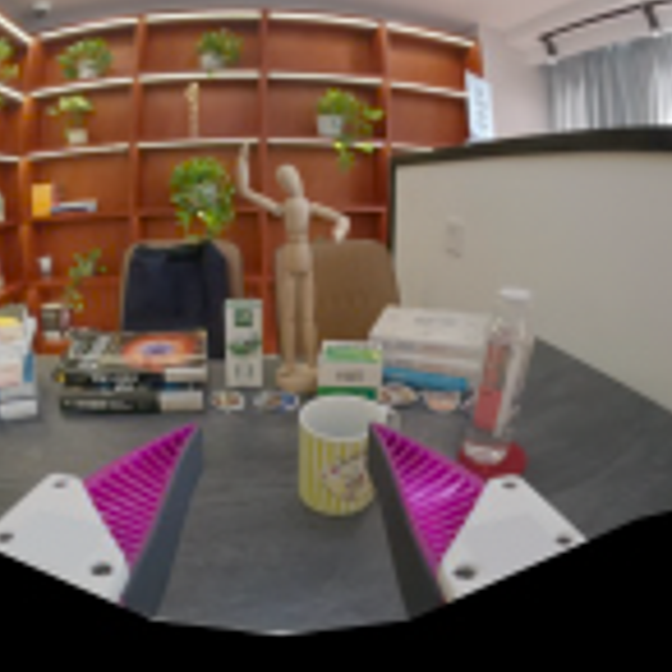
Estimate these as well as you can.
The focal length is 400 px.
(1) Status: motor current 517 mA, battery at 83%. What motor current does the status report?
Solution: 517 mA
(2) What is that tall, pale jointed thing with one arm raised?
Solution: It is a wooden artist's mannequin.
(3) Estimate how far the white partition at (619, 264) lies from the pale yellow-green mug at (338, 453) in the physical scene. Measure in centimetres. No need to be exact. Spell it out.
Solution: fifty-seven centimetres
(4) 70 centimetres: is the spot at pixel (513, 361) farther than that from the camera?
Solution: no
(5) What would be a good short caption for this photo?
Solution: Gripper approaching a striped mug
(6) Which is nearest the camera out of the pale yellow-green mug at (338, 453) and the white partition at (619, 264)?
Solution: the pale yellow-green mug
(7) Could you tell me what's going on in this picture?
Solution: A gripper with two magenta-lined fingers reaches toward a striped mug on a dark grey table, with books, boxes and a wooden figure behind it and plant-filled shelves in the background.
